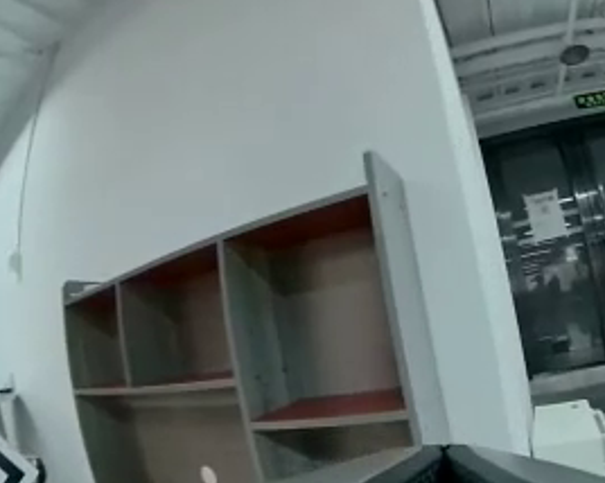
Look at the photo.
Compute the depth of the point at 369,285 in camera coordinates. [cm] The camera is 52.6 cm from the point at 369,285.
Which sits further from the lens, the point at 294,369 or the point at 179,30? Probably the point at 179,30.
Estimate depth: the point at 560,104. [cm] Looks like 221.6 cm.
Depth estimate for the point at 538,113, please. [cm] Depth: 253.4 cm.
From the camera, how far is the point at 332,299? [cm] Somewhere near 55.9 cm.
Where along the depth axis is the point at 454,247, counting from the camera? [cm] It's 45.9 cm away.
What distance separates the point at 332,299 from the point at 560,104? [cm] About 291.6 cm, straight-line.
